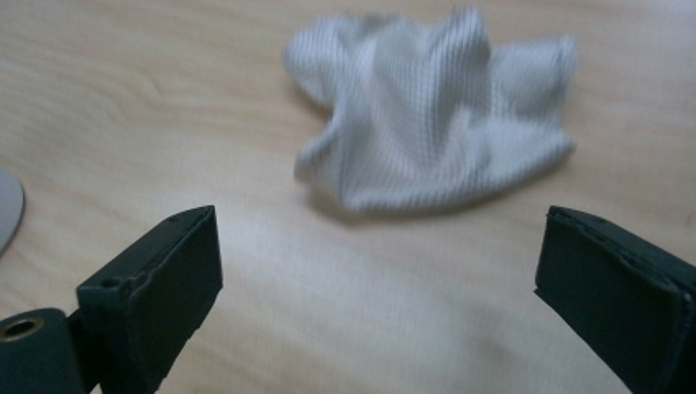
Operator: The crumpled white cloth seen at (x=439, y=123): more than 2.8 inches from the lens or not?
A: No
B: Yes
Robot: B
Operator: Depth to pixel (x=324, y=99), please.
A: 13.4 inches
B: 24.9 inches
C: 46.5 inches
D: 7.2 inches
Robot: D
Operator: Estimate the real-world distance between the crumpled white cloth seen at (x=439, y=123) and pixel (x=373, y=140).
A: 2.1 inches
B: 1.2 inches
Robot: B
